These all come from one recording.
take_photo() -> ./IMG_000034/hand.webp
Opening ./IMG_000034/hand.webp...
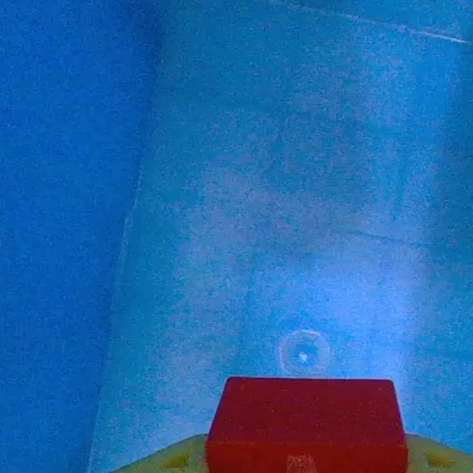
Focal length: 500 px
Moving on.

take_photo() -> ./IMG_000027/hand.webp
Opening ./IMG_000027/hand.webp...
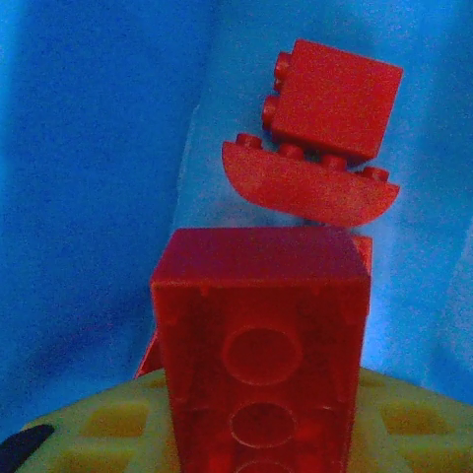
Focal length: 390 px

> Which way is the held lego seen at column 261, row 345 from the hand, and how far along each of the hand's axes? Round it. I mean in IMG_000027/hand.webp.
Left: 0 centimetres, up: 3 centimetres, back: 2 centimetres
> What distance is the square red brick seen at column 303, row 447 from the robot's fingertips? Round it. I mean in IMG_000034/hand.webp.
Approx. 2 centimetres
